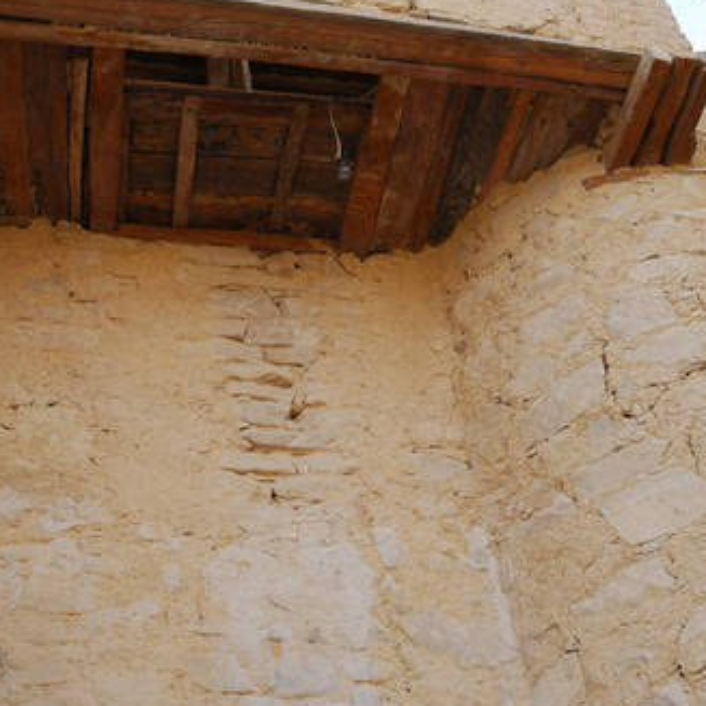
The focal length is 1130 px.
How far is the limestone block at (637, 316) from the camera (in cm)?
478.9
